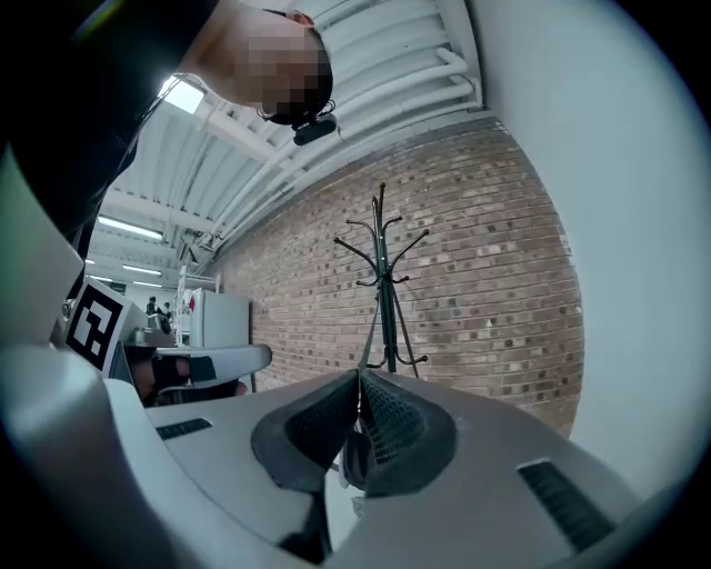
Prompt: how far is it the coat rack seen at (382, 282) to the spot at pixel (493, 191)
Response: approx. 33.7 in

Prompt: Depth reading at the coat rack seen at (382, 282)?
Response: approx. 25.0 in

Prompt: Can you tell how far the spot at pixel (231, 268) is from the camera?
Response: approx. 87.5 in

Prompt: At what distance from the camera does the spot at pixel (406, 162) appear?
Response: approx. 40.1 in

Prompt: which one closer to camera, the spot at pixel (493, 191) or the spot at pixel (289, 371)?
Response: the spot at pixel (493, 191)

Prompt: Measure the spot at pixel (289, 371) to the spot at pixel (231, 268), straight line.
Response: approx. 76.4 in

